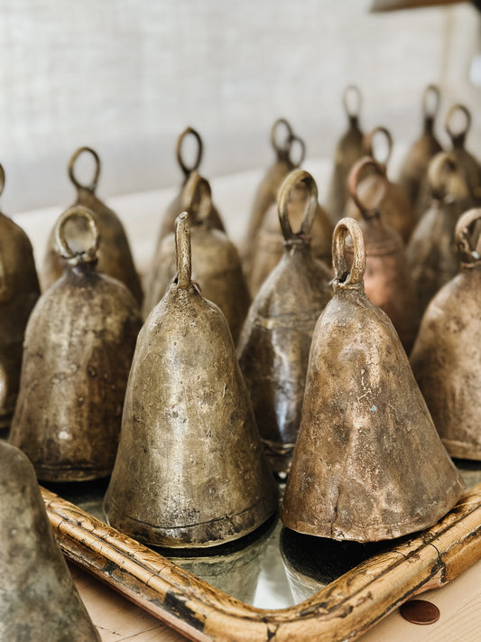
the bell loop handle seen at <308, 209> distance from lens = 30.4 in
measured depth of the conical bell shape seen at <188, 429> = 26.8 in
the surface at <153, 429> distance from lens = 26.9 in
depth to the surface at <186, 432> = 26.8 in
